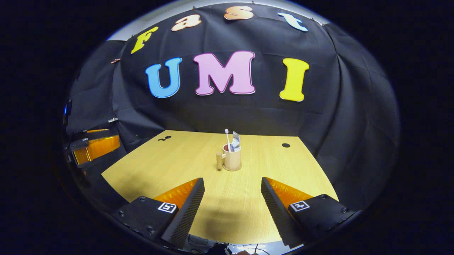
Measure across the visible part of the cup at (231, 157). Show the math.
Physical size ≈ 9.9 cm
Endpoints: (216, 157), (240, 157)
Apparent size = 240 - 216 = 24 px
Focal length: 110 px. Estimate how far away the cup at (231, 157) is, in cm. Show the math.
Depth = focal length * physical size / apparent size = 110 * 9.9 / 24 = 45.4 cm
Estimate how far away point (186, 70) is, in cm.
59.6
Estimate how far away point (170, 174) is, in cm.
42.6
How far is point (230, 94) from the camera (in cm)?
65.7
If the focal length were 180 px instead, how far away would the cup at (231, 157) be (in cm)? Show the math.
Depth = focal length * physical size / apparent size = 180 * 9.9 / 24 = 74.2 cm
